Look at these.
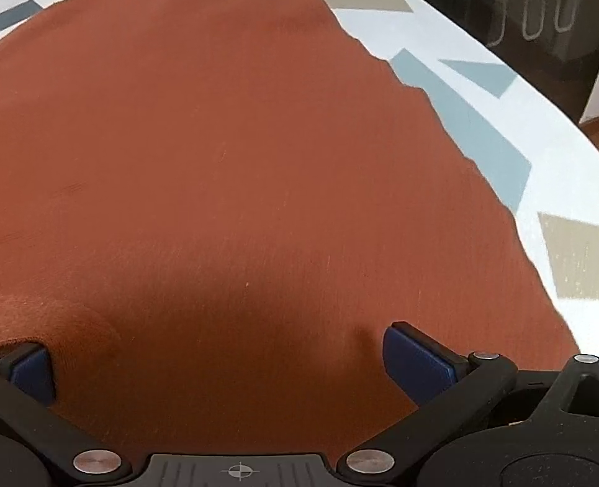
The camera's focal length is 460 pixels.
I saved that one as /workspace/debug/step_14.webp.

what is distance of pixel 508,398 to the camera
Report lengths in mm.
Roughly 86 millimetres from the viewpoint.
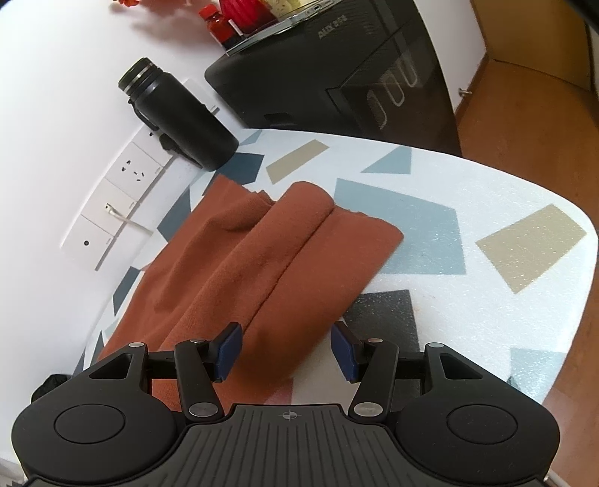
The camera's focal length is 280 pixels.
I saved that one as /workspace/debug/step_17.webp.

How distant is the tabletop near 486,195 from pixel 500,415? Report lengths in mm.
approx 206 millimetres
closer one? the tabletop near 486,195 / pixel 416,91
The tabletop near 486,195 is closer to the camera.
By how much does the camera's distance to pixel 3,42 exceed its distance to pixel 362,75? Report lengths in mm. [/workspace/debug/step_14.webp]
I'd say 68 millimetres.
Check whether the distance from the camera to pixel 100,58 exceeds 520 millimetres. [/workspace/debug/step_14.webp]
Nope
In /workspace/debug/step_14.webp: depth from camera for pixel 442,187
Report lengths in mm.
Depth: 240 millimetres.
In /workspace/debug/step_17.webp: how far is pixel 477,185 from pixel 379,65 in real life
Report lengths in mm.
Looks like 256 millimetres.
